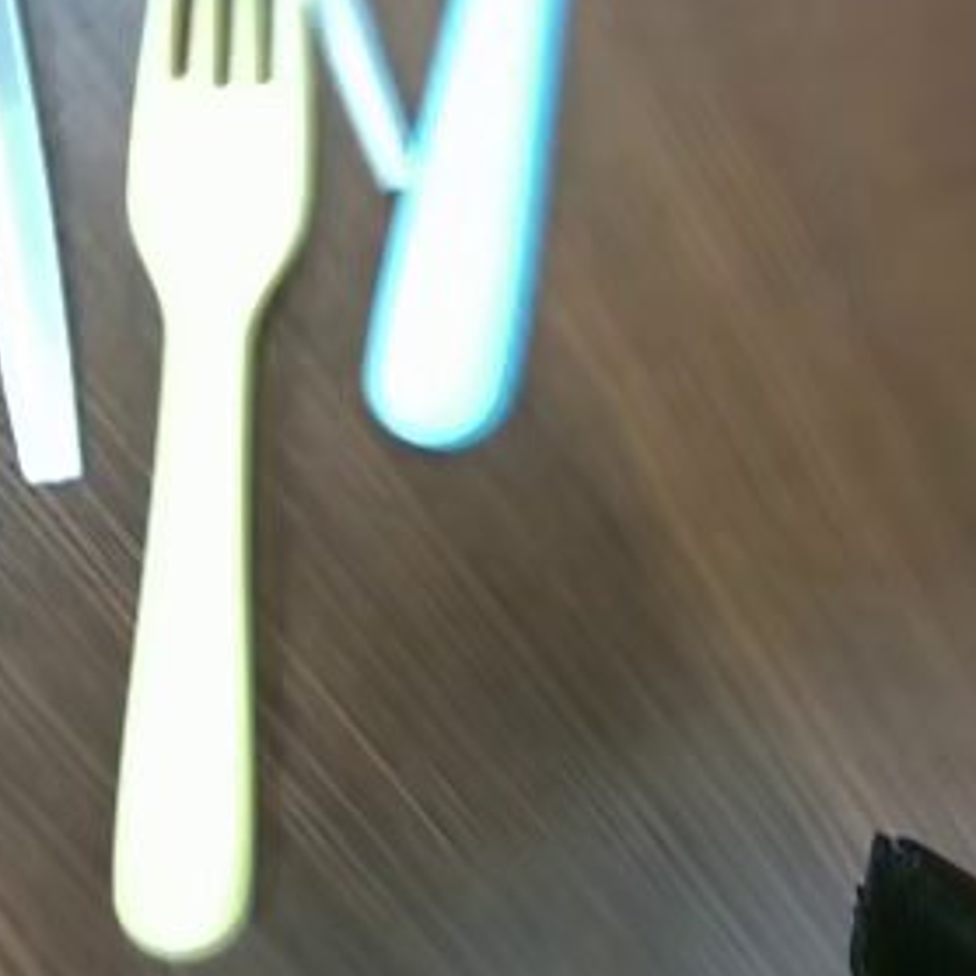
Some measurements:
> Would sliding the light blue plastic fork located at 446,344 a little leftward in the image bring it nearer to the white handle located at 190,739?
Yes
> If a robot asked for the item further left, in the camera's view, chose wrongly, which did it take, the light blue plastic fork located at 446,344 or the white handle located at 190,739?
The light blue plastic fork
